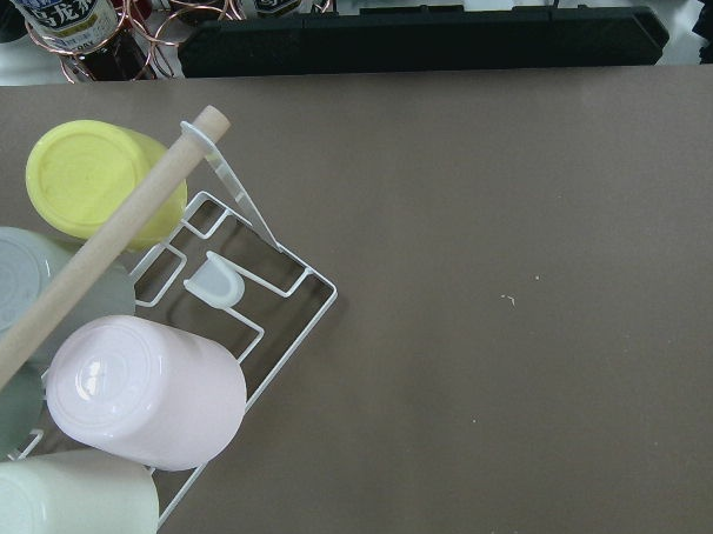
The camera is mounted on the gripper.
Has the point at (427, 384) got more than 0.6m of space between it and the camera? Format: JSON
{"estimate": false}
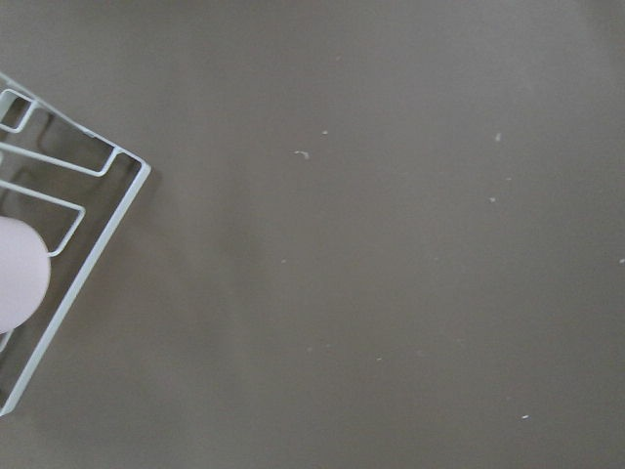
Has the point at (279, 337) got more than 0.7m of space between it and the camera? Format: JSON
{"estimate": false}
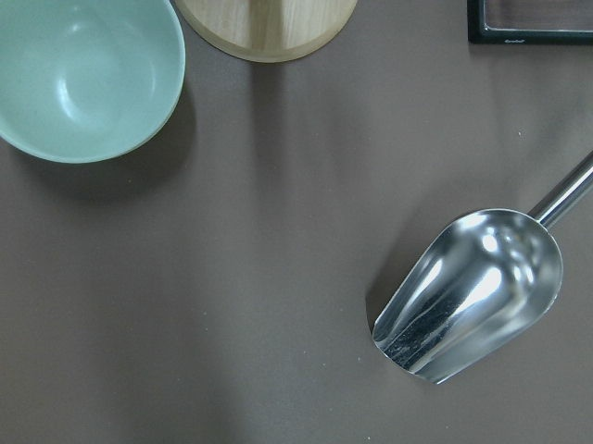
Has the point at (266, 45) got more than 0.52m of space between it and the camera? Format: JSON
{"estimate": false}
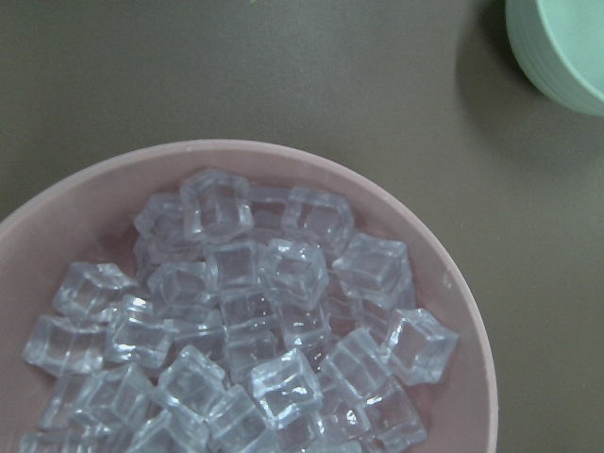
Has the ice at (275, 322) got more than 0.14m of space between it and the camera? Format: JSON
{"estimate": true}
